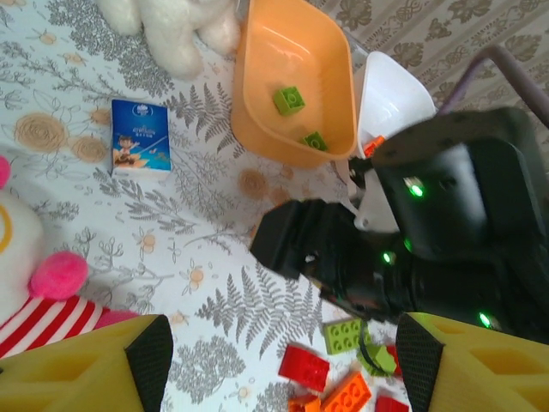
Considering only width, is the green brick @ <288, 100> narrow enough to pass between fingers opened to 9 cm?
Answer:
yes
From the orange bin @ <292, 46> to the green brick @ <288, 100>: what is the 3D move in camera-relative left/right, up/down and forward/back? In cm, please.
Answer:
left by 0.9 / down by 10.5 / back by 6.8
